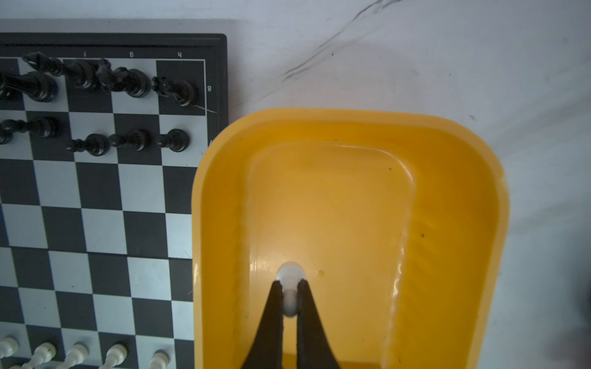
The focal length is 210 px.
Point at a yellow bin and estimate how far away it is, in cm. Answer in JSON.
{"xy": [370, 196], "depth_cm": 16.7}
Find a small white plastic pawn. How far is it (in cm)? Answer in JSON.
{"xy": [46, 350], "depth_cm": 18.6}
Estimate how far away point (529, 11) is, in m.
0.144
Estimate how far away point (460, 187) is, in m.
0.122
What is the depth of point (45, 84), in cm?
14.7
